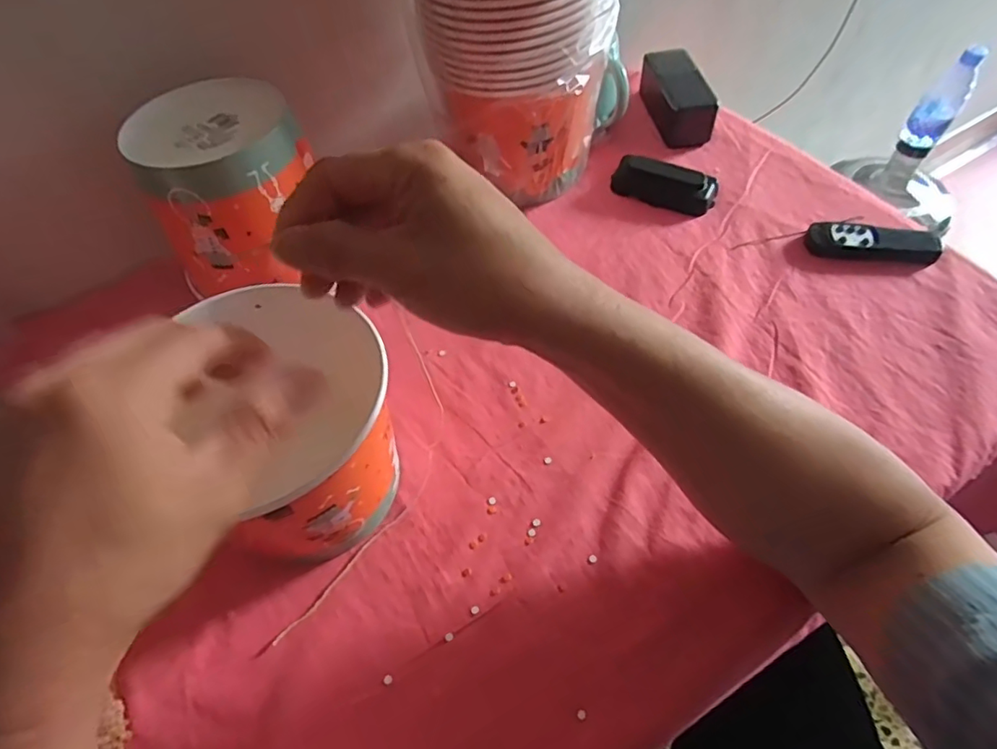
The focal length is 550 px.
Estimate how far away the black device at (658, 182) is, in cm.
58.5
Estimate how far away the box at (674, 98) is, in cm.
65.5
